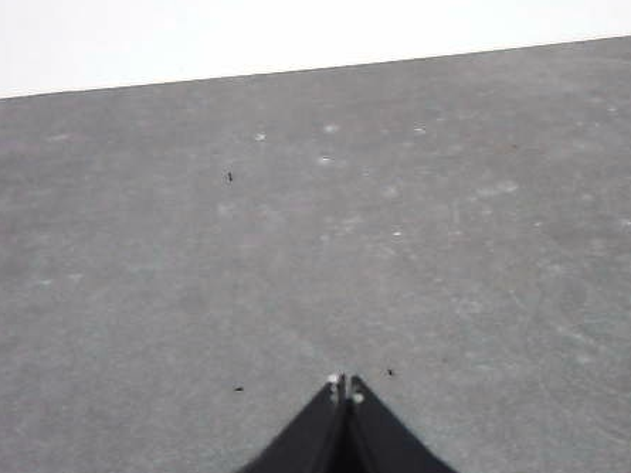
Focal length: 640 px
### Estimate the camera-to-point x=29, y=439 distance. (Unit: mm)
Approx. 289 mm.

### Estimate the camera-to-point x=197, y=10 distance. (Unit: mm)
Approx. 718 mm.

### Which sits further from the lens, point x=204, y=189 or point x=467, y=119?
Point x=467, y=119.

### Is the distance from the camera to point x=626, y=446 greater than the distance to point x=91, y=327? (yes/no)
No.

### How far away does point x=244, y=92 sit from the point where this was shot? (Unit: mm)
Approx. 701 mm.

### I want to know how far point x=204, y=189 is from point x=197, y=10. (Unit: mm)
Approx. 303 mm.

